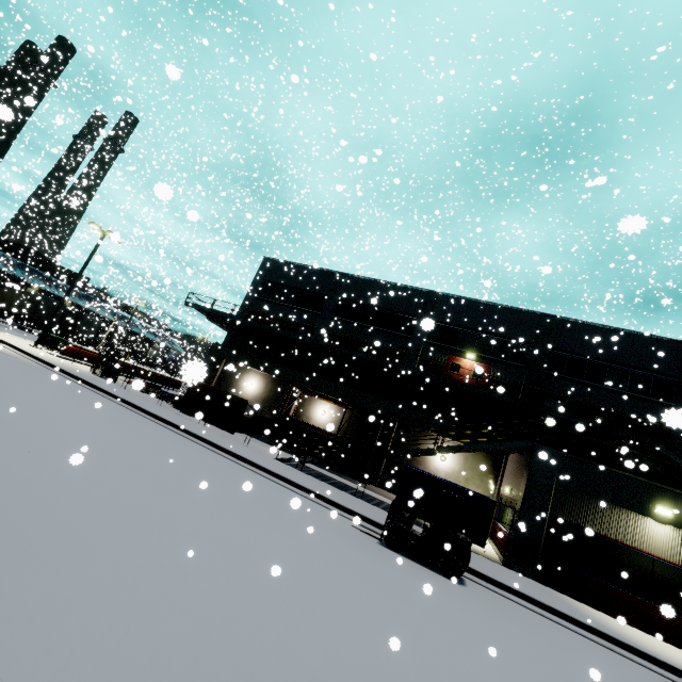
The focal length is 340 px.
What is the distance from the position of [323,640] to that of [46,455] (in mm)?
6912

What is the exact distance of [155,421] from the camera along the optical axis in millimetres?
15820

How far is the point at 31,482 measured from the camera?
604 centimetres

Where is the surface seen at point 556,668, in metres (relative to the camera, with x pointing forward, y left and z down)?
(6.83, -4.32, 6.57)

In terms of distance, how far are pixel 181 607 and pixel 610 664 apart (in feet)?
33.7

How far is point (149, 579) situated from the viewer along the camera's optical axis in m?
4.69

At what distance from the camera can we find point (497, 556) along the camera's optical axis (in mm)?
15312

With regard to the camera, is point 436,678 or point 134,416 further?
point 134,416

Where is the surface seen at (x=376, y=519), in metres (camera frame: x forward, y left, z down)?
(12.34, -1.29, 6.46)

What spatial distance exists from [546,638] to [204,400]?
1725cm

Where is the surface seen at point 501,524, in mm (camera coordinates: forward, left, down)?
(18406, -8657, 9922)

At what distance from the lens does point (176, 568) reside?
517 centimetres

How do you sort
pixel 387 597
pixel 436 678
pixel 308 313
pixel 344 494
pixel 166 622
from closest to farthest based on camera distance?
1. pixel 166 622
2. pixel 436 678
3. pixel 387 597
4. pixel 344 494
5. pixel 308 313

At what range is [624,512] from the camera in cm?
1301

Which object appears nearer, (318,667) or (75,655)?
(75,655)

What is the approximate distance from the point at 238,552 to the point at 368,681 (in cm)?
313

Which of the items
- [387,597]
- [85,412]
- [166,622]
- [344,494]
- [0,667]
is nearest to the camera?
[0,667]

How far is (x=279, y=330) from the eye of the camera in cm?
2583

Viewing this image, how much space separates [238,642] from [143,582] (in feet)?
4.99

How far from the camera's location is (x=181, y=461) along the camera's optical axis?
1105 cm

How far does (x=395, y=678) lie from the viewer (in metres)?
4.64

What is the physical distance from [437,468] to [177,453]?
54.8 feet
